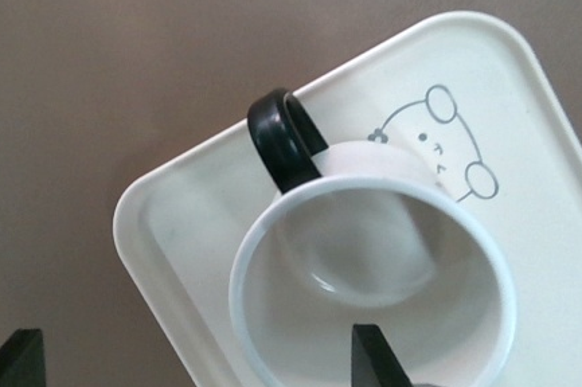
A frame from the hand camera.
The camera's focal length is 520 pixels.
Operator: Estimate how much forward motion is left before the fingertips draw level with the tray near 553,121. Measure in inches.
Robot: 2.8
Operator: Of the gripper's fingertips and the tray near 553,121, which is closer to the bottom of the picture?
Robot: the gripper's fingertips
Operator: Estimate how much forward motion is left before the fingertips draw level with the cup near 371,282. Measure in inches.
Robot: 3.7
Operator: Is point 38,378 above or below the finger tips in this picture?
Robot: below
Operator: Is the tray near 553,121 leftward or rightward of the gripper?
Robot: right
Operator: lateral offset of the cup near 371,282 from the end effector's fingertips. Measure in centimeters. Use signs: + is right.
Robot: +7.9
